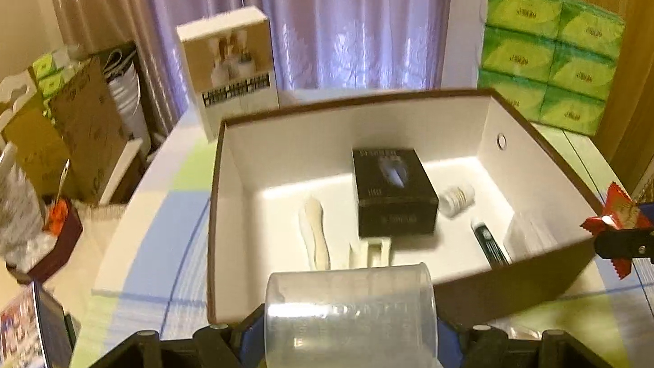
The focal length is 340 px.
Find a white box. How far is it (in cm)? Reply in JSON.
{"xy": [227, 50], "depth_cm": 41.4}
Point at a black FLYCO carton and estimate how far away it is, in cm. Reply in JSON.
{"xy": [397, 201], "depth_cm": 31.8}
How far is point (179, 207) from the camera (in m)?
0.417
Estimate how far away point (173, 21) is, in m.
1.103
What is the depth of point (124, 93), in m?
1.071
